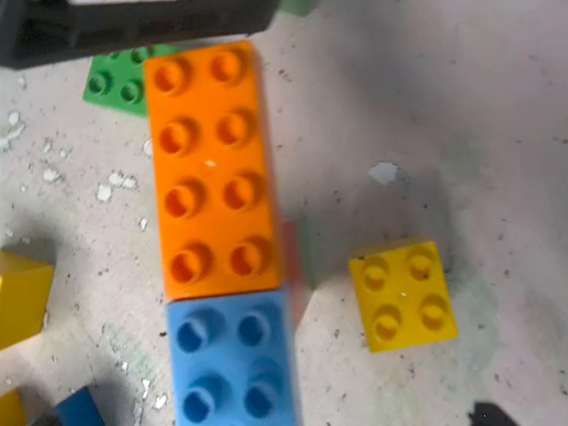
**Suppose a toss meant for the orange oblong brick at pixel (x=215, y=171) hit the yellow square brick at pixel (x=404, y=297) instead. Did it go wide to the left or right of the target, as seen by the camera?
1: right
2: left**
1

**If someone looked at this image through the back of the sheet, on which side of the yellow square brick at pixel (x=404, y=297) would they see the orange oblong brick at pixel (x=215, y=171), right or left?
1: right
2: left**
1

